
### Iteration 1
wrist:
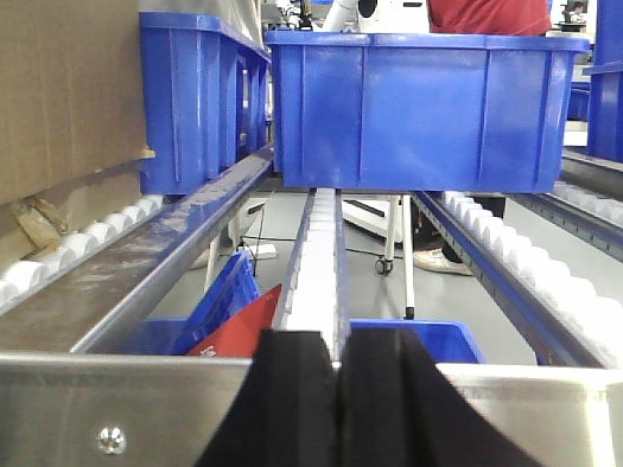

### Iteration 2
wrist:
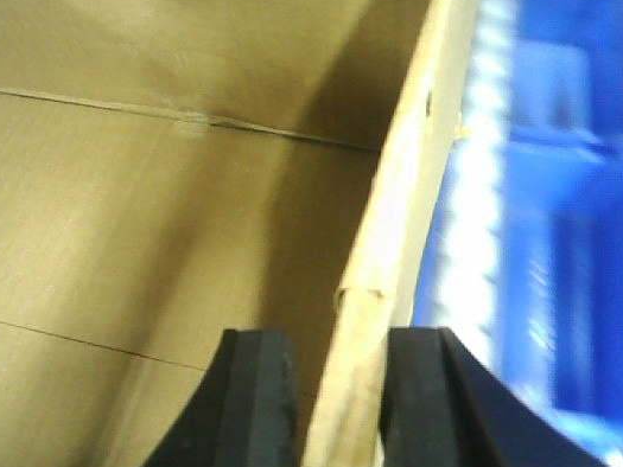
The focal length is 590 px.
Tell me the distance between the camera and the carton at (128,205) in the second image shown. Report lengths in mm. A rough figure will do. 346 mm
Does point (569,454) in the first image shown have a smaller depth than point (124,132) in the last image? yep
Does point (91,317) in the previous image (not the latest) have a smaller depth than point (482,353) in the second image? yep
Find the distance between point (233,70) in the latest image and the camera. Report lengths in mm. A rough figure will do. 328 mm
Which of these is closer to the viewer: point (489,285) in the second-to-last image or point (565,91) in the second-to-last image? point (489,285) in the second-to-last image
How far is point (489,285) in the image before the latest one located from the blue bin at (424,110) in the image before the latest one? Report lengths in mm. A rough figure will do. 285 mm
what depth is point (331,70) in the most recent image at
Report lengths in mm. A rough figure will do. 304 mm
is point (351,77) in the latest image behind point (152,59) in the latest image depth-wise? nope
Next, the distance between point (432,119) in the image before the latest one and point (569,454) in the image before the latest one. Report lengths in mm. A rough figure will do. 523 mm
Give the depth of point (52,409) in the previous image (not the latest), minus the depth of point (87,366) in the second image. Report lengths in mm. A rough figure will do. -124 mm
